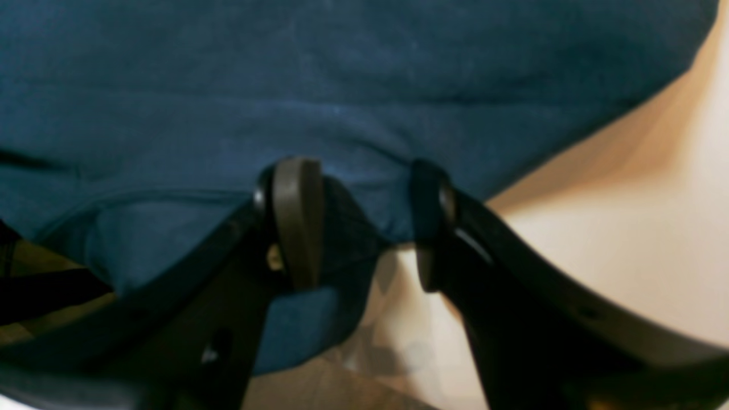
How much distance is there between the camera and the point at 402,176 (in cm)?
10.6

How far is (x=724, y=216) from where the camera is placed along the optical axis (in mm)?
96

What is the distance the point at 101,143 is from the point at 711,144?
8.54 inches

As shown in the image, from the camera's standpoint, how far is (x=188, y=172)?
122 millimetres

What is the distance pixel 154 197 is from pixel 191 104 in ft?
0.129

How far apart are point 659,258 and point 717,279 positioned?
19mm

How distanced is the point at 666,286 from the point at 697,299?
10mm

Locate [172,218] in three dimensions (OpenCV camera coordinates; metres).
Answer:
(-0.076, 0.005, 0.123)

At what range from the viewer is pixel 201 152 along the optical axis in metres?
0.121

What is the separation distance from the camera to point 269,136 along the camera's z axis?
11.7cm

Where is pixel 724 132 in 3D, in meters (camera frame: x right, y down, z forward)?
(0.110, -0.022, 0.093)

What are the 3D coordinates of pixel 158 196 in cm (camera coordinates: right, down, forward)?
(-8.2, -0.4, 12.3)

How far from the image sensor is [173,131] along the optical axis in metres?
0.123

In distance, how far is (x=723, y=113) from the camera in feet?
0.304

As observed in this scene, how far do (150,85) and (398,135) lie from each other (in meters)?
0.101

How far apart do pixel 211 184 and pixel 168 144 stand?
2.4cm

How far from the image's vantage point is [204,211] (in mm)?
122

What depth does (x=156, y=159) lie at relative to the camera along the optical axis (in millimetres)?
124
